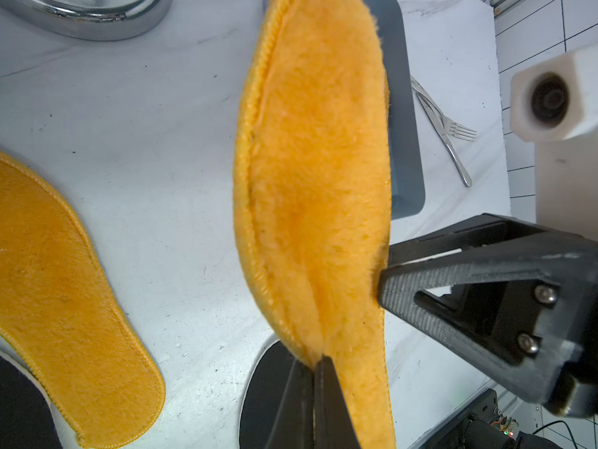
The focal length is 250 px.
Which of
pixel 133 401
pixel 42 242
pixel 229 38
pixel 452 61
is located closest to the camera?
pixel 42 242

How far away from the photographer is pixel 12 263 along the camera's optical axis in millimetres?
180

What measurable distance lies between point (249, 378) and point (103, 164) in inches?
8.90

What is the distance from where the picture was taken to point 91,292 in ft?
0.64

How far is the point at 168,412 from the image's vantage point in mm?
226

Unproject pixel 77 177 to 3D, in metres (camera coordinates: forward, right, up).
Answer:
(0.201, -0.171, 0.034)

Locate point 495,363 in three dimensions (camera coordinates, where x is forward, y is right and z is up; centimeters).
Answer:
(10.7, 8.6, -5.7)

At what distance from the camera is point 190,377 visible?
0.768 feet

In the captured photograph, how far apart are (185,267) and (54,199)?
10.3 centimetres

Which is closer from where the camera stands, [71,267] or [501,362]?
[501,362]

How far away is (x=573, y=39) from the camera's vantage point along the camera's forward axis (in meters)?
0.48

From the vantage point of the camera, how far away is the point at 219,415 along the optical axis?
0.24 meters

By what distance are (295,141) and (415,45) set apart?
441 mm

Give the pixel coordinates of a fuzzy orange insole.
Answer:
(311, 175)

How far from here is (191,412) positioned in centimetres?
23.4

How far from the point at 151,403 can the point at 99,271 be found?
0.367ft

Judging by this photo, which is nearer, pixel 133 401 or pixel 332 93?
pixel 332 93

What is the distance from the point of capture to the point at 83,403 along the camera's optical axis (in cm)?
19.5
